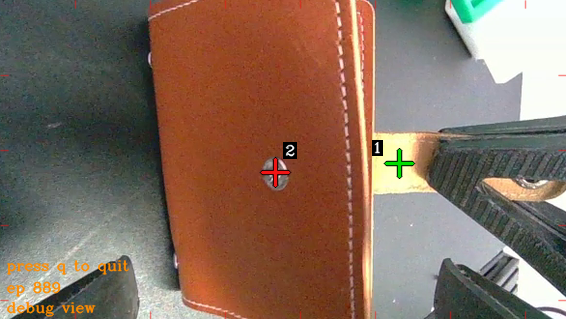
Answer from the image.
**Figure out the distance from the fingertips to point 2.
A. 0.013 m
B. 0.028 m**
B. 0.028 m

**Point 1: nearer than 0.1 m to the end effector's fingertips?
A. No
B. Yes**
B. Yes

